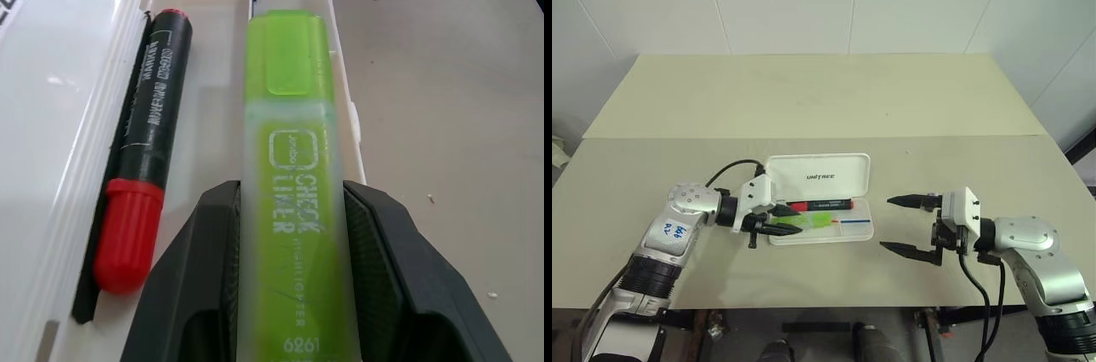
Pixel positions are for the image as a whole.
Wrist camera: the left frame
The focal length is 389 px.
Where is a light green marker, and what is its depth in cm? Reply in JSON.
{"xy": [288, 185], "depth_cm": 8.8}
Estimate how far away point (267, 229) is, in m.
0.083
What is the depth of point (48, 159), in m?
0.123
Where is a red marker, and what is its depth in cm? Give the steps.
Pixel: (148, 195)
Edge pixels: (123, 147), (169, 155)
Size in pixels = sqrt((169 - 123)**2 + (155 - 147)**2) = 47 px
Physical size ~ 1.6 cm
Distance from the camera = focal length * physical size / size in pixels = 389 * 1.6 / 47 = 13.2 cm
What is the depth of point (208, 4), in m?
0.203
